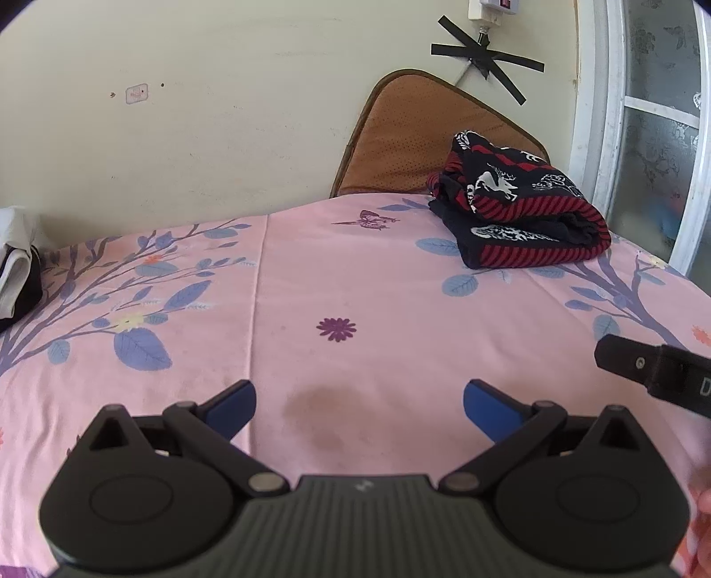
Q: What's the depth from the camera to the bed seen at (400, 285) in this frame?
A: The depth is 267 millimetres.
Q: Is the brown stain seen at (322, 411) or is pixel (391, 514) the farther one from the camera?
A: I think the brown stain seen at (322, 411).
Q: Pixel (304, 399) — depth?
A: About 174 millimetres from the camera.
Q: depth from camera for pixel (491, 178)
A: Approximately 313 millimetres.
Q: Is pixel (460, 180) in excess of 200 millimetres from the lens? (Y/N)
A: Y
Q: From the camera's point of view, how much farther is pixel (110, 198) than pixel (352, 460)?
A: Roughly 205 millimetres.
